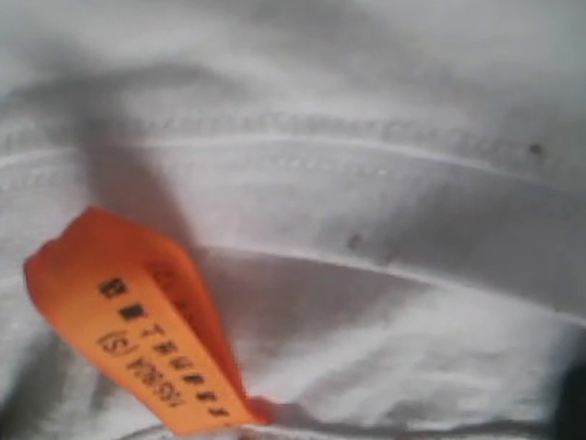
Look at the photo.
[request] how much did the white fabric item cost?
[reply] Can't tell the price of the fabric item from this photo.
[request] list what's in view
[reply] white stitched fabric, orange printed tag
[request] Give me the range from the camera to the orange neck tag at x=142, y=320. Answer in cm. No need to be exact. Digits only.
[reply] 9
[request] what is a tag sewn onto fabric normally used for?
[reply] showing info like size or ID
